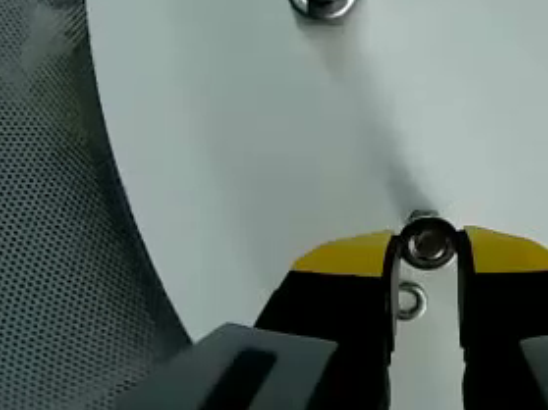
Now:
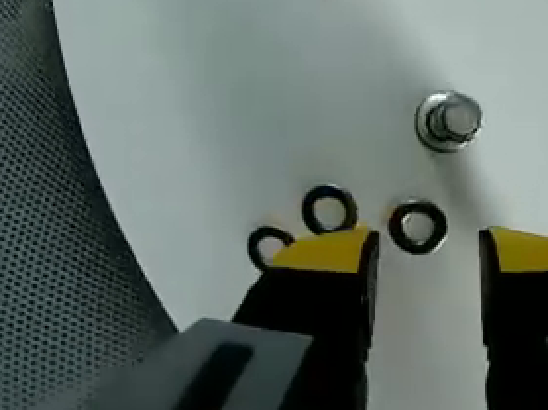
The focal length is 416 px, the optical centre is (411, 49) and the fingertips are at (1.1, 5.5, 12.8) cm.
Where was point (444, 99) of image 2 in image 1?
[429, 218]
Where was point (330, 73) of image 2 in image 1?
[345, 186]
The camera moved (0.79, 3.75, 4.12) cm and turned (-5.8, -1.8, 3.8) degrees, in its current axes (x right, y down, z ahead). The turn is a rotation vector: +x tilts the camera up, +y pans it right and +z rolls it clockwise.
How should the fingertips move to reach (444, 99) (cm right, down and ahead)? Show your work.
In image 1: (429, 218)
Lens distortion: too large to triangulate
Estimated depth ≈ 13.7 cm
Right of the camera = (x - centre x) · depth / focal length = (444 - 411) · 13.7 / 416 = 1.1 cm
Down from the camera = (y - centre y) · depth / focal length = (99 - 49) · 13.7 / 416 = 1.6 cm
From the fingertips = (right, down, depth) - fingertips = (1.1, 1.6, 13.7) - (1.1, 5.5, 12.8) = (0.0, -3.9, 0.9) cm
Would the fingertips close on that exact spot? no
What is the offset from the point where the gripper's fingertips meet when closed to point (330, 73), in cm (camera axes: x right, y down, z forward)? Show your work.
In image 1: (345, 186)
Lens distortion: too large to triangulate
Estimated depth ≈ 14.0 cm
Right of the camera = (x - centre x) · depth / focal length = (330 - 411) · 14.0 / 416 = -2.7 cm
Down from the camera = (y - centre y) · depth / focal length = (73 - 49) · 14.0 / 416 = 0.8 cm
From the fingertips = (right, down, depth) - fingertips = (-2.7, 0.8, 14.0) - (1.1, 5.5, 12.8) = (-3.8, -4.7, 1.2) cm
Would the fingertips close on that exact spot? no
